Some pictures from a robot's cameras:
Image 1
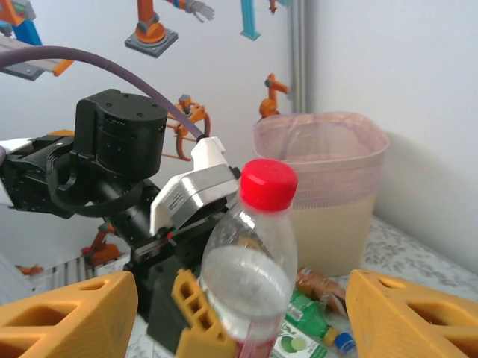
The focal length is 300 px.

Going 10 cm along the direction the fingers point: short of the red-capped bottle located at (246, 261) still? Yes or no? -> No
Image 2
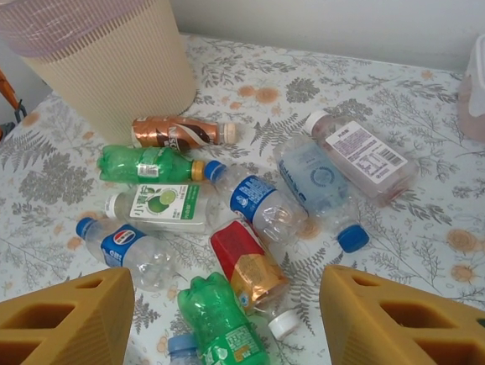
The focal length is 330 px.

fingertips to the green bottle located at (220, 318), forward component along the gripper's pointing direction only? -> Approximately 16.4 cm
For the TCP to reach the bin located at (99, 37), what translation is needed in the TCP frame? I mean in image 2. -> Left: 16.2 cm, then up: 2.9 cm, then forward: 38.2 cm
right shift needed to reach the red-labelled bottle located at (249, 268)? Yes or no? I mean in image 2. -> Yes
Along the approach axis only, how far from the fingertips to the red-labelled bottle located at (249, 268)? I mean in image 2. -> Approximately 19.9 cm
